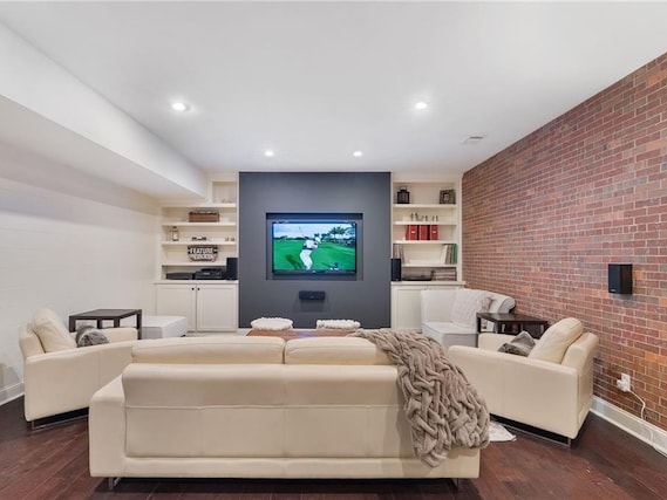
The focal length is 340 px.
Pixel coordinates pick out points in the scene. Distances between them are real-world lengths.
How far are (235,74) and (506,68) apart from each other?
76.8 inches

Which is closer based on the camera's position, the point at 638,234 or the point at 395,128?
the point at 638,234

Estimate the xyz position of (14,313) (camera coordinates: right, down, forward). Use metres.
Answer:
(-2.86, 0.57, 2.95)

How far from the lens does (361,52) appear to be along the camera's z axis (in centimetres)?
226

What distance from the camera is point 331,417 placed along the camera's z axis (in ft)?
5.94

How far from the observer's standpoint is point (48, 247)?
334cm

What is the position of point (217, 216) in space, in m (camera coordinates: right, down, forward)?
(-1.92, -0.56, 5.59)

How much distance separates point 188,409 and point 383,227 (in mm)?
4289

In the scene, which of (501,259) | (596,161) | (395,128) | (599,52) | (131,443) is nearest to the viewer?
(131,443)

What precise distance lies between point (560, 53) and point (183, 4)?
2.35 metres

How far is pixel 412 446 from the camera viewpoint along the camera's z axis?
1830 millimetres

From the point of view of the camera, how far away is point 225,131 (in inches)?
143

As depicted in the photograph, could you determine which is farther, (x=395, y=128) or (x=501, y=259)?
(x=501, y=259)

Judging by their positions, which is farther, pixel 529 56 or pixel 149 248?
pixel 149 248

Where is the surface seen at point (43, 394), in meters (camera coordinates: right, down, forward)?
(-2.08, 1.04, 2.37)

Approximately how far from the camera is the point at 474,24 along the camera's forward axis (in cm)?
202

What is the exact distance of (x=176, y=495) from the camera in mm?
1785

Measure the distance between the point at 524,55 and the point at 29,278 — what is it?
448cm

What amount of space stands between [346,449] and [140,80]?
290 centimetres

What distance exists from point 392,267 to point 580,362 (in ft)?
10.8

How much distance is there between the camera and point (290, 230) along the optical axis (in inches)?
217

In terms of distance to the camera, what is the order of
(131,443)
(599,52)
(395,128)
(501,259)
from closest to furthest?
(131,443), (599,52), (395,128), (501,259)

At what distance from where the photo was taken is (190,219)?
221 inches
